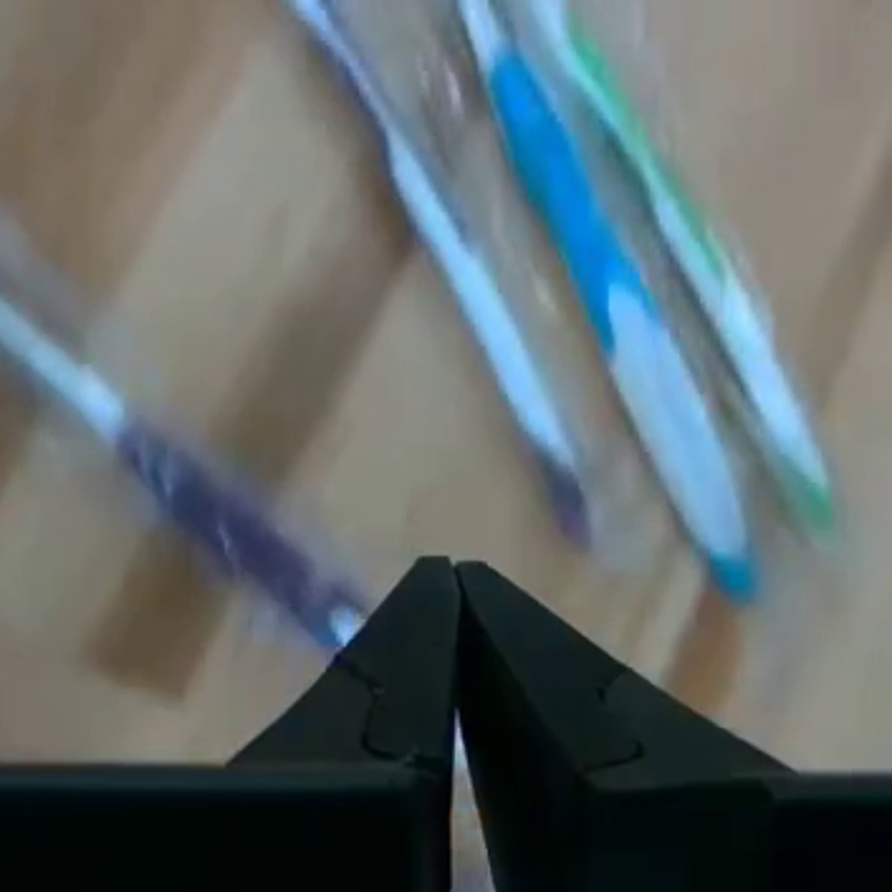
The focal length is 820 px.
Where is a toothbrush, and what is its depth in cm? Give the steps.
Pixel: (655, 382)
Opposite edges: (586, 308), (643, 280)
Apparent size = √((643 − 586)² + (308 − 280)²) = 64 px
Actual size ≈ 1.4 cm
Depth = focal length × actual size ÷ apparent size = 820 × 1.4 ÷ 64 = 17.9 cm
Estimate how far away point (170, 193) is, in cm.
14.7
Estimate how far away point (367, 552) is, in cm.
15.4
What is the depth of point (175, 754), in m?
0.144
